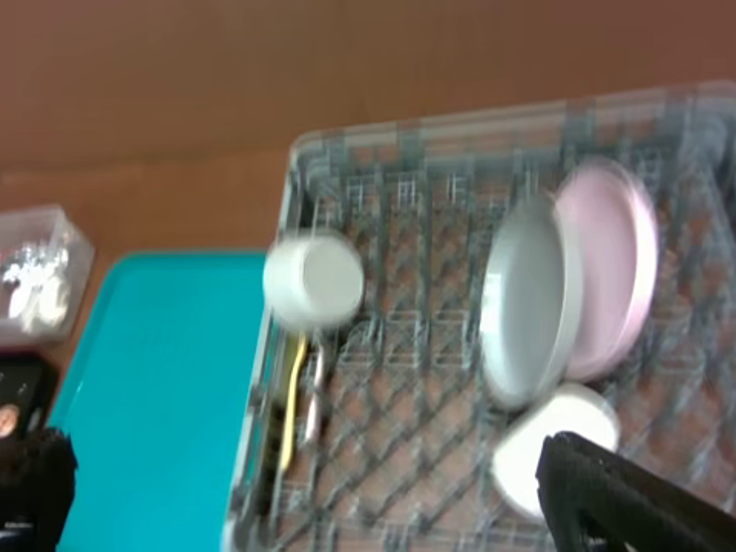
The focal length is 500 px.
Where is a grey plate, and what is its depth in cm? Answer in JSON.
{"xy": [532, 282], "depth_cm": 46.3}
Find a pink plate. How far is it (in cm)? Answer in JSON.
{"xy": [604, 204], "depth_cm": 43.1}
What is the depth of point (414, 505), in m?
0.486
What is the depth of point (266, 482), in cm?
50.1
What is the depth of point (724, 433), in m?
0.437
